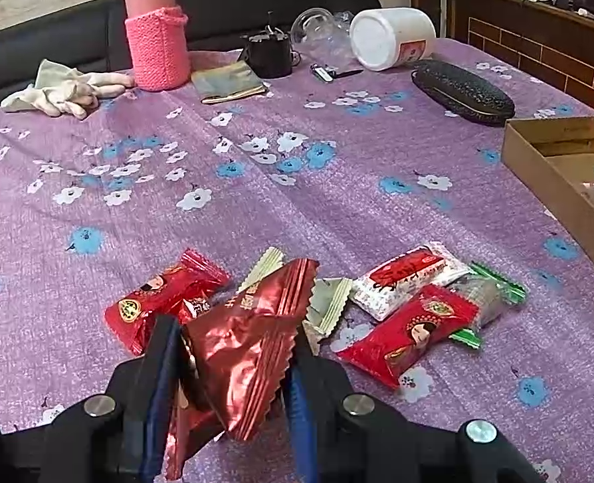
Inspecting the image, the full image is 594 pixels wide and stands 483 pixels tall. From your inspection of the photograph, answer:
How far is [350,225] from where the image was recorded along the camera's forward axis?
0.888ft

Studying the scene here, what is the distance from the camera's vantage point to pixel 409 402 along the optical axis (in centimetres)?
17.4

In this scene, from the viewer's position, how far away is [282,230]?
267mm

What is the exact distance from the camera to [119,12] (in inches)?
46.26

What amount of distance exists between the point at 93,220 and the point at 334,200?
0.181m

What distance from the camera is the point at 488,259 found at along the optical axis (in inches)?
8.86

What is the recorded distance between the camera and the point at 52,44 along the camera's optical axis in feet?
3.695

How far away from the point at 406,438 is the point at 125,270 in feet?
0.709

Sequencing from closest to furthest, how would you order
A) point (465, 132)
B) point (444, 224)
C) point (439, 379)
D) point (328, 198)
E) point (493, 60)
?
1. point (439, 379)
2. point (444, 224)
3. point (328, 198)
4. point (465, 132)
5. point (493, 60)

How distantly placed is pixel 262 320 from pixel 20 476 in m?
0.071

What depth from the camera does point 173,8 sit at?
456 mm

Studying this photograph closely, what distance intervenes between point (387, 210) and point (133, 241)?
17.3cm

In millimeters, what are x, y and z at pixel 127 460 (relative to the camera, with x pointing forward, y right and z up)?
(65, -30, -42)

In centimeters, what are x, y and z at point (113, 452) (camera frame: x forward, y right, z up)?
(6.7, -3.4, -4.3)

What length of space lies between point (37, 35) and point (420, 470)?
1.598 m

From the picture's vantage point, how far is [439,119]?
1.316 ft

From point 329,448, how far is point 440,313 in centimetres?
13.4

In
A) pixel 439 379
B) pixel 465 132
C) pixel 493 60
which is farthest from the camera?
pixel 493 60

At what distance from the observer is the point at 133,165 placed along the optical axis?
13.67 inches

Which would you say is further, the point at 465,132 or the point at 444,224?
the point at 465,132

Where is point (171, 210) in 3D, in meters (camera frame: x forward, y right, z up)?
(0.288, -0.092, 0.023)

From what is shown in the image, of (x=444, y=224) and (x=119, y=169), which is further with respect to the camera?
(x=119, y=169)

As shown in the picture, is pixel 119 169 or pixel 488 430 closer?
pixel 488 430
